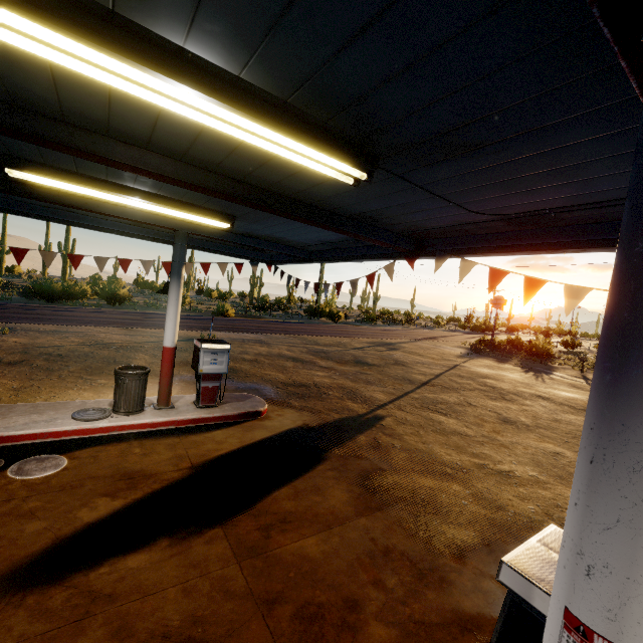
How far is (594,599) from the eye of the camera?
3.30 feet

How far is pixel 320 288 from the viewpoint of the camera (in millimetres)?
57812

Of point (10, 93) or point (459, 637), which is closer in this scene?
point (10, 93)

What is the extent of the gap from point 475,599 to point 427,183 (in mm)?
4474

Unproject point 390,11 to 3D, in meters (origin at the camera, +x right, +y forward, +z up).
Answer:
(0.30, 1.42, 1.37)

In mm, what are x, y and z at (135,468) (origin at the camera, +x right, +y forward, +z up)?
(-2941, 5074, -2323)

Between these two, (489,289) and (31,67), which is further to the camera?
(489,289)

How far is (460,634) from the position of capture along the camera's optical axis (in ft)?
10.2

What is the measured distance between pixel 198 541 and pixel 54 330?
13584mm

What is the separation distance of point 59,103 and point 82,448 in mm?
5203

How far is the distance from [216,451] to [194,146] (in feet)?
16.5

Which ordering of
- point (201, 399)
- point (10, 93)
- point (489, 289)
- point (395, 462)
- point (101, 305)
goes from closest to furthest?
point (10, 93) → point (489, 289) → point (395, 462) → point (201, 399) → point (101, 305)

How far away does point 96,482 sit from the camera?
4613 millimetres

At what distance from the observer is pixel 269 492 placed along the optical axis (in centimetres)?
492

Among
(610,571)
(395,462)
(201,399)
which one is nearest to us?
(610,571)

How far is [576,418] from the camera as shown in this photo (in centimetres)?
1104

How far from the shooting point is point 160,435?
6.27 metres

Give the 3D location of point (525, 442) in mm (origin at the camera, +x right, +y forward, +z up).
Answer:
(5366, 8438, -3177)

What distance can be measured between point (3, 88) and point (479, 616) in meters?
6.41

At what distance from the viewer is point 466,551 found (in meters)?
4.24

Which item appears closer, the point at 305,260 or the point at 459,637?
the point at 459,637

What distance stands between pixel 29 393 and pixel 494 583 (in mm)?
9500

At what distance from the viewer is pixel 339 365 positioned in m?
14.7
